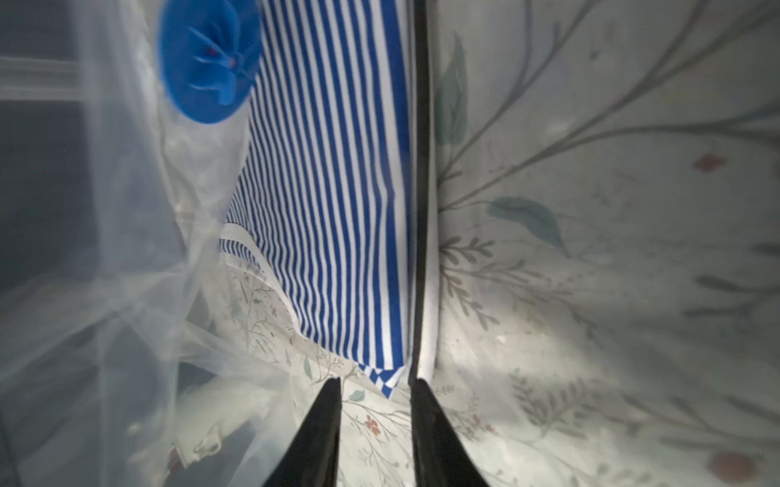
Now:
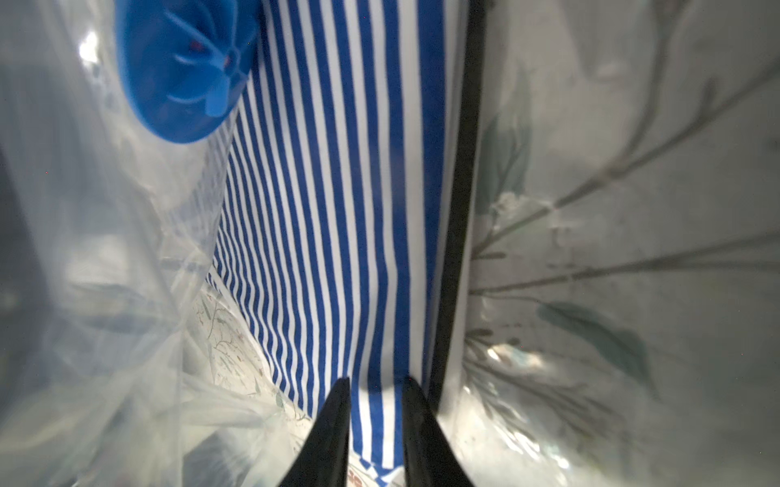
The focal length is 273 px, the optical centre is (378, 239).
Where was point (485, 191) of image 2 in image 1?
[443, 128]
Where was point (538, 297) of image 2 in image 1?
[485, 199]
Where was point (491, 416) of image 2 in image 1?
[467, 313]
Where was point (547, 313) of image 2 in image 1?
[492, 209]
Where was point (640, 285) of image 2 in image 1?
[543, 169]
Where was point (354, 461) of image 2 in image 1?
[367, 383]
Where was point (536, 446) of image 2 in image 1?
[501, 328]
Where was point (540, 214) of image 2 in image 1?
[479, 134]
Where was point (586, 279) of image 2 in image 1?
[512, 175]
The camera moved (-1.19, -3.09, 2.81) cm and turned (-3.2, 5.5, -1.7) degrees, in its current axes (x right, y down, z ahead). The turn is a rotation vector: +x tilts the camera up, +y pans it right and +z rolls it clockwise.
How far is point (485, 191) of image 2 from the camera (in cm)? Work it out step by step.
In image 1: (443, 128)
Lens distortion: small, but non-square pixels can throw off triangulation
Depth ≈ 7.0 cm
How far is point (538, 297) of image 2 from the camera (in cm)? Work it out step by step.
In image 1: (485, 199)
Lens distortion: small
With the camera's turn undone = (485, 199) rotated by (3.2, -5.5, 1.7) degrees = (458, 188)
Disparity in y = 188 - 297 = -109 px
Pixels from centre = 188 - 239 = -51 px
Depth = (focal length · move down - pixels from centre · move ahead) / disparity = (273 · (-3.09) - (-51) · 2.81) / (-109) = (-843.57 - (-143.31)) / (-109) = -700.26 / (-109) = 6.4 cm
